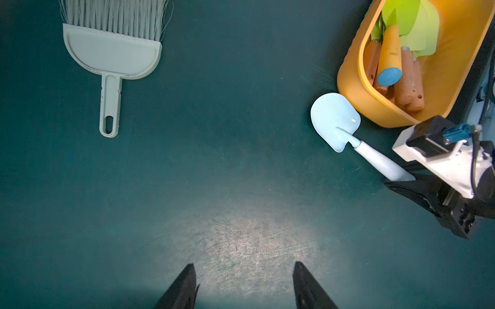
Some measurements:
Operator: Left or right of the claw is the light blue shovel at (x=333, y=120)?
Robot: right
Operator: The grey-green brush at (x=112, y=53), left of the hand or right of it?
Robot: left
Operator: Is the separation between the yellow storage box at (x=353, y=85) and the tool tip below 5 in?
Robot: no
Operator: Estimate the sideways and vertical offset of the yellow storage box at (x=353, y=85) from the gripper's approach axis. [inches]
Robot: 6.2 in to the right; 2.7 in up
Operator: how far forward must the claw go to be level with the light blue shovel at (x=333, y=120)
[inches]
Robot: around 8.5 in
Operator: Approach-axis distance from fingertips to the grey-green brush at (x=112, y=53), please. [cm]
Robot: around 20.9 cm
